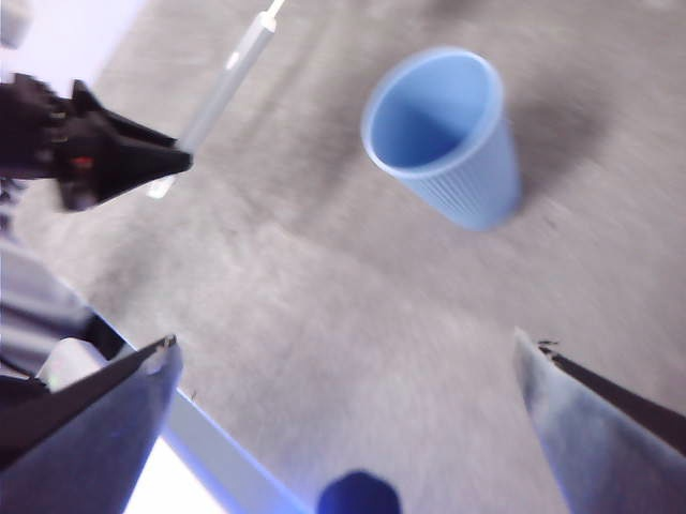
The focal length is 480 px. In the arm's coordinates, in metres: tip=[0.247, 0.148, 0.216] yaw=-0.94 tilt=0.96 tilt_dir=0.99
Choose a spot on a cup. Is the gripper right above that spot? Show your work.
Cup: at (445, 133)
Going straight down, the gripper lands at: (502, 445)
Offset right in the image: about 0.002 m
Offset up in the image: about 0.201 m
Image right, in the arm's axes = (cos(yaw), sin(yaw)) = (cos(-0.94), sin(-0.94)) = (0.590, -0.808)
Image up, in the arm's axes = (-sin(yaw), cos(yaw)) = (0.808, 0.590)
Move = offset right * image right + offset up * image up = 0.002 * (0.590, -0.808) + 0.201 * (0.808, 0.590) = (0.164, 0.117) m
Target = tip + move = (0.247, 0.148) + (0.164, 0.117) = (0.411, 0.265) m
Distance to move = sqrt(0.164^2 + 0.117^2) = 0.201 m
Lined up (within 0.02 m)? 0.201 >= 0.02, so no
